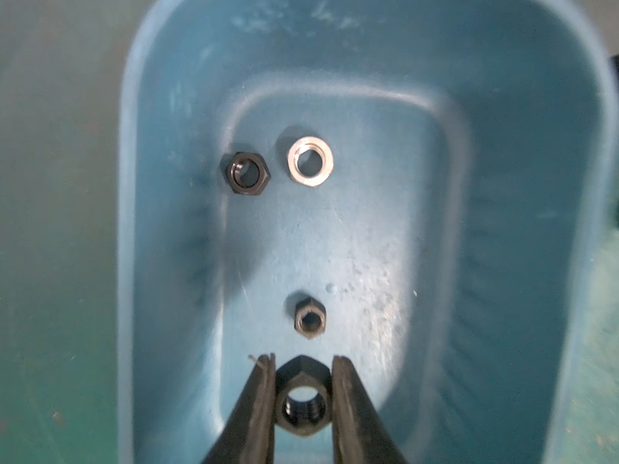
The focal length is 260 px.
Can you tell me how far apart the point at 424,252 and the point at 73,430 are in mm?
239

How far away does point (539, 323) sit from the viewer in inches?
4.12

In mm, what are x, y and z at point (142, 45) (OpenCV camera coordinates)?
(-53, -55, 79)

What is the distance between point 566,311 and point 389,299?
0.251ft

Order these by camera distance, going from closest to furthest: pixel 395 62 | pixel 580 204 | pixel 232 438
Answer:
1. pixel 232 438
2. pixel 580 204
3. pixel 395 62

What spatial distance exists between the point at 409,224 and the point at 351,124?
62 mm

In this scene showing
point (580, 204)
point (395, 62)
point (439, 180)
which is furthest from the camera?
point (439, 180)

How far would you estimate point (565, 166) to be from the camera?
9.5cm

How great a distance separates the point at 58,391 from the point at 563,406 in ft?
0.845

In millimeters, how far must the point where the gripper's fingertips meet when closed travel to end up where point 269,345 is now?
67

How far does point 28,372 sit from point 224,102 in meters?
0.193

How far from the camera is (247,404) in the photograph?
0.240ft

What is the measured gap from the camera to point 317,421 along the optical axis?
0.288 ft

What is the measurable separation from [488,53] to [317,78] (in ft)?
0.244

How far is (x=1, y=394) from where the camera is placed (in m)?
0.158

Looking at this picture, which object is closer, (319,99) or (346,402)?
(346,402)

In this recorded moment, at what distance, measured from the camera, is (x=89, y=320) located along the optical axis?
153 millimetres

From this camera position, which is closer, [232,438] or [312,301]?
[232,438]

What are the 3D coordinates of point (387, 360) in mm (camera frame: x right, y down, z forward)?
(48, 74, 162)

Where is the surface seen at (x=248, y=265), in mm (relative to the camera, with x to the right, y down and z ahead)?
(-35, 18, 150)

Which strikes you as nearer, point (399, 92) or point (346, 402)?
point (346, 402)

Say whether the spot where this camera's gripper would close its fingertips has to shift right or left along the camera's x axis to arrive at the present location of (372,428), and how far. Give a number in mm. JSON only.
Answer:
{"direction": "right", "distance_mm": 17}

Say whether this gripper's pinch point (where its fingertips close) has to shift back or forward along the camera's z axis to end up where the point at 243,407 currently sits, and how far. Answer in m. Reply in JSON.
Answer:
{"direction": "back", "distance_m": 0.024}

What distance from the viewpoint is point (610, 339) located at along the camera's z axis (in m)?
0.167

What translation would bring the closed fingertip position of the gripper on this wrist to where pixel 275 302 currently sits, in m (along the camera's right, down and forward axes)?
(-0.019, -0.009, 0.057)

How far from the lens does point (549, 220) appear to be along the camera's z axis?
0.100 meters

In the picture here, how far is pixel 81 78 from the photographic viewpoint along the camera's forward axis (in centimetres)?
13.4
